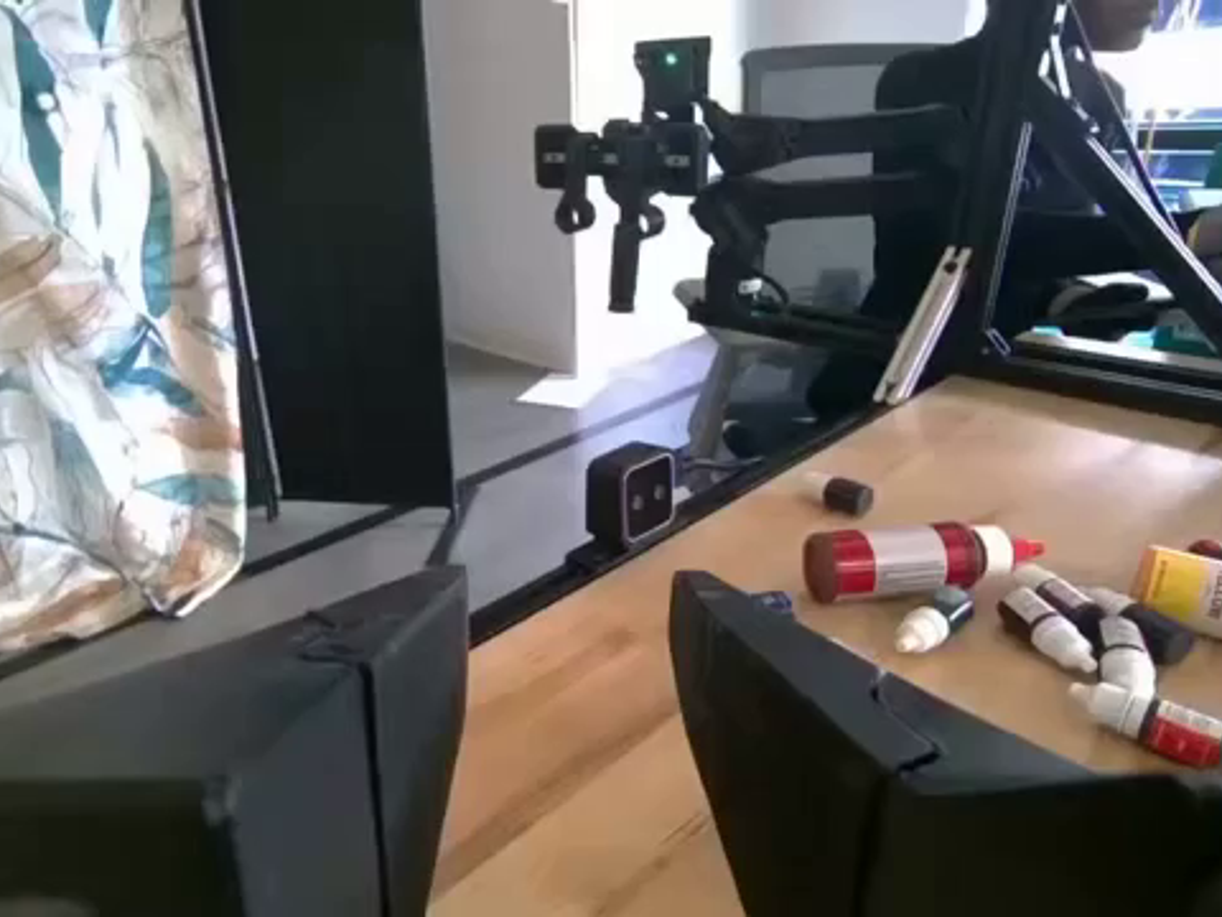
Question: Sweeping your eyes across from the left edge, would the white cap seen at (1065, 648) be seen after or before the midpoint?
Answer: after

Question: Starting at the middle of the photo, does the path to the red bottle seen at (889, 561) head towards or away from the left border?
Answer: away from

